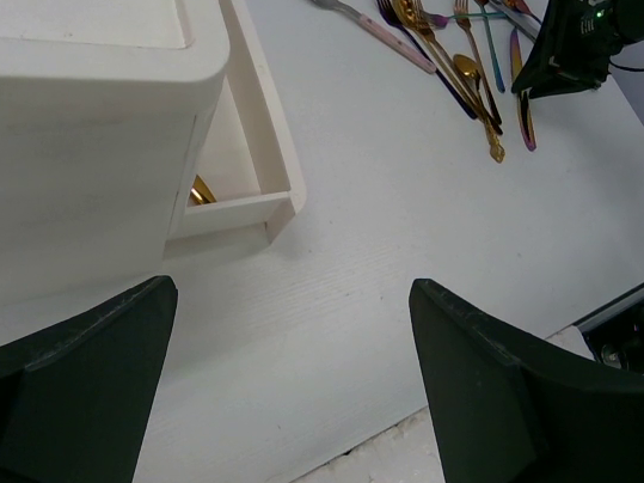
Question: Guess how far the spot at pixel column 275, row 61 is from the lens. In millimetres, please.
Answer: Approx. 502 mm

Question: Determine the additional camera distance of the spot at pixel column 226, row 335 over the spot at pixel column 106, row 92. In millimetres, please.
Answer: Approx. 229 mm

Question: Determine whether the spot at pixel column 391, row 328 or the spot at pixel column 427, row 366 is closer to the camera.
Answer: The spot at pixel column 427, row 366

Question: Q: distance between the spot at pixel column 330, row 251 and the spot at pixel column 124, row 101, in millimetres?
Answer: Approx. 301 mm

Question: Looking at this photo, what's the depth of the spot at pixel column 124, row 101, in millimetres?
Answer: Approx. 165 mm

